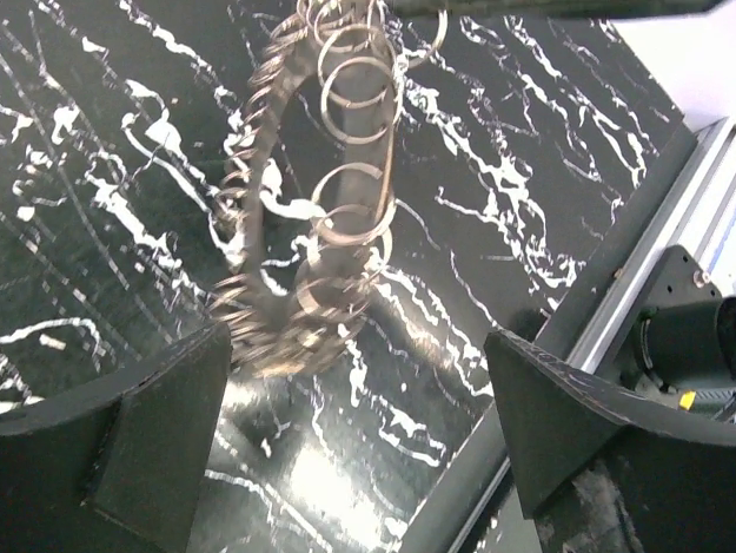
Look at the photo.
Query: Estimate how far from the lens the spot at x=316, y=313 is. Reply in plain English.
Result: The depth of the spot at x=316, y=313 is 26.5 centimeters.
Query: Can you tell how much farther the camera is from the spot at x=572, y=143 than from the spot at x=280, y=344? Reply in plain English.
Result: Behind the spot at x=280, y=344, at a greater camera distance, sits the spot at x=572, y=143, by 13.6 centimeters.
Query: In this photo, does the spot at x=165, y=446 lie less than 5 centimeters from the point the shot was taken from?
Result: no
Query: Is the gap between the camera and the spot at x=413, y=440 smaller than 40 centimeters?
Result: yes
